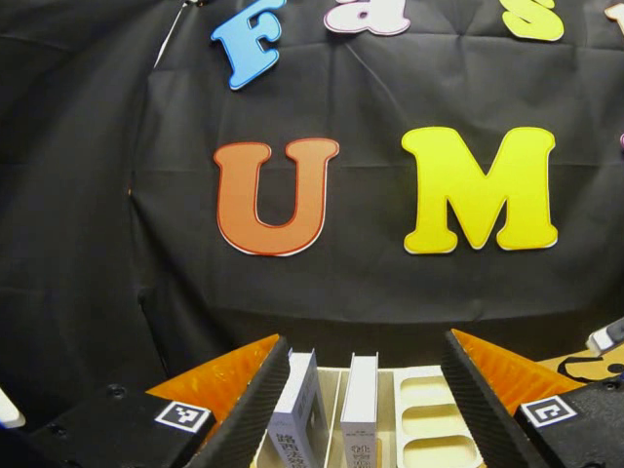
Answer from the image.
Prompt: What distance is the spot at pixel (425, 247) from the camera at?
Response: Approximately 25.3 in.

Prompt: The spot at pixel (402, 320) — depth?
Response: 26.5 in, roughly.

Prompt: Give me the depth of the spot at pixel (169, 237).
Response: 31.6 in from the camera.

